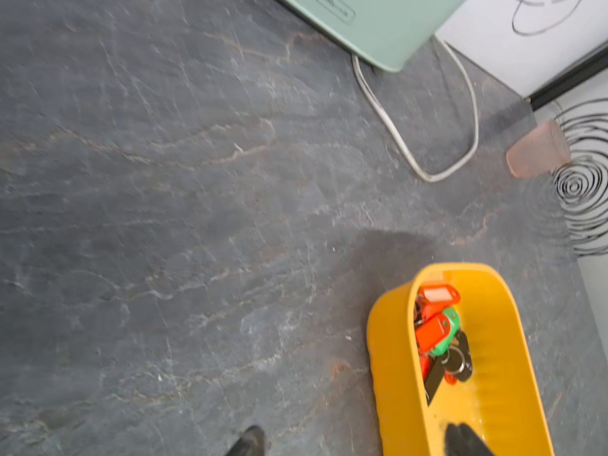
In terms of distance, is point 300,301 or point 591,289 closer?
point 300,301

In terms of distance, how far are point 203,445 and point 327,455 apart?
8.7 centimetres

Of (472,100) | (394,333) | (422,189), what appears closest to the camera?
(394,333)

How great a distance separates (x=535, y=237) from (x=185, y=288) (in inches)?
22.24

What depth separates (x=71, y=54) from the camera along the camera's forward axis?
0.234 m

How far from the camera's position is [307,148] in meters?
0.310

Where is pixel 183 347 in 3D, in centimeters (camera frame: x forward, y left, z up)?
(20.9, 7.0, -6.8)

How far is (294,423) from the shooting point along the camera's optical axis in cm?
22.5

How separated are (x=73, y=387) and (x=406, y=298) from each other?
0.197m

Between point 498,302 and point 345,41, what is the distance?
296mm

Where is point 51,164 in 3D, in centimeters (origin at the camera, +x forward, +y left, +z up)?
(20.9, 13.5, 3.1)

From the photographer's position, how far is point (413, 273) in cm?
33.3

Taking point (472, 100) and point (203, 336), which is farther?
point (472, 100)

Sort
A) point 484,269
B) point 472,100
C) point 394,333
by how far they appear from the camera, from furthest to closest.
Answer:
point 472,100 > point 484,269 > point 394,333

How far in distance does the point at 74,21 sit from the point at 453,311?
36.2cm

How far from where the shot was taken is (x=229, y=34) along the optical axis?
30.3cm

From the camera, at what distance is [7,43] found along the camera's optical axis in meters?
0.219

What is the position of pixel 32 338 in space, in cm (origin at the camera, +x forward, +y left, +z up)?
(18.0, 12.9, -5.1)

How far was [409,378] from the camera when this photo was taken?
0.712 feet

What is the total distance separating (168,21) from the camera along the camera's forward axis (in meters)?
0.277

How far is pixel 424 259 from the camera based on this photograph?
34.7 centimetres

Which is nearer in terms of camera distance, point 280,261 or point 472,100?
point 280,261

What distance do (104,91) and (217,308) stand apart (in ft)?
0.479
